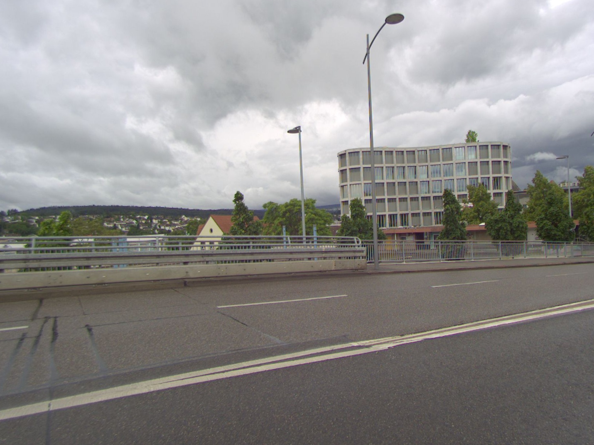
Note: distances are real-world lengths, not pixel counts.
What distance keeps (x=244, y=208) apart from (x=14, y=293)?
7.75 meters

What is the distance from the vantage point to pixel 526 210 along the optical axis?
60241mm

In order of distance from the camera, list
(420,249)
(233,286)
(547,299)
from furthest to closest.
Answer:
1. (420,249)
2. (233,286)
3. (547,299)

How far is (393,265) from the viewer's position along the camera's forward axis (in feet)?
47.5

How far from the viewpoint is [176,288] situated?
10.2 metres

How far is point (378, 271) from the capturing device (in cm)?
1329

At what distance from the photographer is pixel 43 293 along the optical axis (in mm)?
8602

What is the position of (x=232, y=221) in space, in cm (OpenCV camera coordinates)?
(-244, -4, 1448)

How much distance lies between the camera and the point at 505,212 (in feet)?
75.4

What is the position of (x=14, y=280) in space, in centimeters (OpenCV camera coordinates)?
(-620, 122, 849)

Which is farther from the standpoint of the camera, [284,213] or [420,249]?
[284,213]

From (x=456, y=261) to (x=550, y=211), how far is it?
46.9 feet

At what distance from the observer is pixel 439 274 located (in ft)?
41.0

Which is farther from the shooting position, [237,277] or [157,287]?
[237,277]

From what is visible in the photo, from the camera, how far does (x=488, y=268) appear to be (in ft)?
48.0

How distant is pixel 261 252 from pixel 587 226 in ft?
97.9

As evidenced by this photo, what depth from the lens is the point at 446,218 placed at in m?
20.3

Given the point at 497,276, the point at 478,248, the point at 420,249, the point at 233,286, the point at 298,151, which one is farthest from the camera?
the point at 478,248

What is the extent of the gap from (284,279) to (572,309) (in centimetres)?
725

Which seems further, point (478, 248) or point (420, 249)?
point (478, 248)

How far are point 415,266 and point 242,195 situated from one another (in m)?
7.19

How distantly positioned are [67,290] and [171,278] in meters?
2.34

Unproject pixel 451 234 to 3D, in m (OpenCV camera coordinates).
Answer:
(8.37, 0.61, 20.40)
